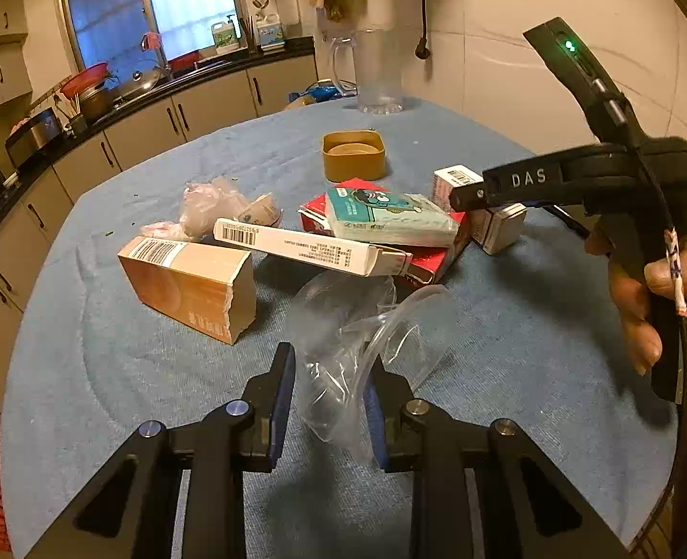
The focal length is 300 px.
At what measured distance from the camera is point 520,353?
0.485 feet

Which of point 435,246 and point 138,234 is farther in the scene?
point 138,234

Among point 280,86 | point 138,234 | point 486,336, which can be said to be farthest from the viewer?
point 280,86

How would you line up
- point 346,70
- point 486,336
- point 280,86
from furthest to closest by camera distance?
point 280,86 → point 346,70 → point 486,336

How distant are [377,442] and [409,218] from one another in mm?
117

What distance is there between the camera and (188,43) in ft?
4.02

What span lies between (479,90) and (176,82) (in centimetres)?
125.8

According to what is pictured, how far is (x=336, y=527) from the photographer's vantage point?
97 mm

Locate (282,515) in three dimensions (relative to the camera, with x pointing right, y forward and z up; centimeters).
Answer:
(-2.6, 10.1, -10.9)

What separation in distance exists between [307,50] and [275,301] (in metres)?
1.44

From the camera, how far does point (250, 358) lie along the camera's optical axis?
0.530ft

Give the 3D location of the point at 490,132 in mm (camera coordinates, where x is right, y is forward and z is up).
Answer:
(230, 372, 224)

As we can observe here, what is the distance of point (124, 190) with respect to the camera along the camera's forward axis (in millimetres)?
351

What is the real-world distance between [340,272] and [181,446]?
0.10m

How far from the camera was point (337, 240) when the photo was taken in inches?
5.09

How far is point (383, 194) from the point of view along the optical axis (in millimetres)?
173

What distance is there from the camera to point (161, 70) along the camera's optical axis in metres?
1.18

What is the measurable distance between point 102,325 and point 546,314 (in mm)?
336

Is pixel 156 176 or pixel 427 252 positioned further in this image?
pixel 156 176

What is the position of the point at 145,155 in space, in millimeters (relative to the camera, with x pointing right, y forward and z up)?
(-947, 1085, 595)

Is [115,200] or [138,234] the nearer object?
[138,234]

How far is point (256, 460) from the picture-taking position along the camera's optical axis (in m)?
0.06

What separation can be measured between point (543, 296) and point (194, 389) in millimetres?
235
